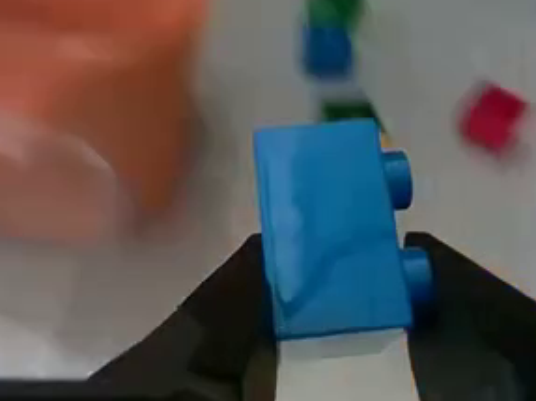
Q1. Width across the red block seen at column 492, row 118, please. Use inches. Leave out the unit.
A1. 1.2

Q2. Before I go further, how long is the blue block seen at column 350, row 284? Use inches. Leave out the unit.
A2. 1.2

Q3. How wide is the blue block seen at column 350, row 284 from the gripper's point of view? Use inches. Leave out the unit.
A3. 0.8

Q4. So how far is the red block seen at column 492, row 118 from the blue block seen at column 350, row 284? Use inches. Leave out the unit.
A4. 11.8

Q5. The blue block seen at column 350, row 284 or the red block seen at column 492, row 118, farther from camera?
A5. red block

